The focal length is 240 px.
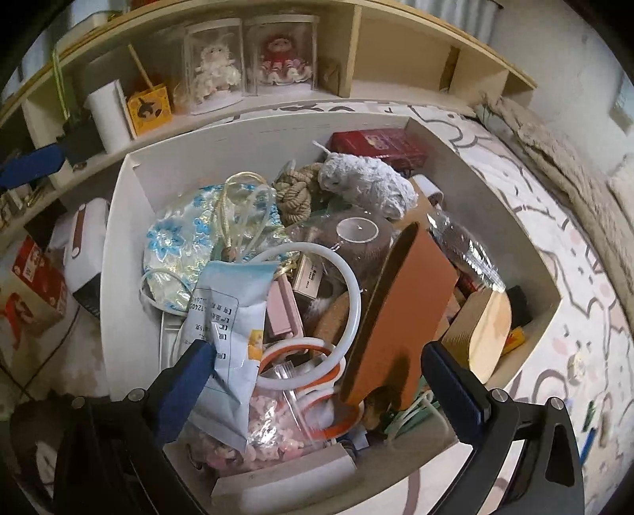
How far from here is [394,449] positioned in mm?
96

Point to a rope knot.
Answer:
[295, 194]

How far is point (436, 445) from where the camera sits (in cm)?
8.1

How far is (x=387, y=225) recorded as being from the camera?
170 mm

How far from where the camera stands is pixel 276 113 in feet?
1.308

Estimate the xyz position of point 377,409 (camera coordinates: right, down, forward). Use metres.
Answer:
(0.032, 0.076, 0.119)

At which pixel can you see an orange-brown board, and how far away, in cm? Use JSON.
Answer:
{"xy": [404, 309], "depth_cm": 12.2}

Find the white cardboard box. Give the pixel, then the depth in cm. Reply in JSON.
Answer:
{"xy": [119, 222], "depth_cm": 12.2}

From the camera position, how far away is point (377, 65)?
0.606 metres

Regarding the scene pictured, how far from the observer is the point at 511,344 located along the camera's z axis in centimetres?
13.4

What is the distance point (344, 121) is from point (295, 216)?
0.120m

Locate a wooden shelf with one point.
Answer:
(396, 52)

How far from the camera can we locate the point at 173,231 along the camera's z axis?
0.147 meters

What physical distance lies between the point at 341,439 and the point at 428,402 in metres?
0.055

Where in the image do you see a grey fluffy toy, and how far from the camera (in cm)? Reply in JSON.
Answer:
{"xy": [369, 182], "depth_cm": 17.6}

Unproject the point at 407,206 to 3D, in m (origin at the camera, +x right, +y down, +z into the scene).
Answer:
(0.071, -0.053, 0.183)

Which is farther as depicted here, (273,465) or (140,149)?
(140,149)

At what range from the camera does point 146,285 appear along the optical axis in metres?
0.135

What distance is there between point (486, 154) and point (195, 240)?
0.684 m

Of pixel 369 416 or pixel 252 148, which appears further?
pixel 252 148

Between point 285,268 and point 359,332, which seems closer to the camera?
point 359,332

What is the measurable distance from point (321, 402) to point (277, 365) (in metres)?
0.030

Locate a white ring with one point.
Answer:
(355,317)
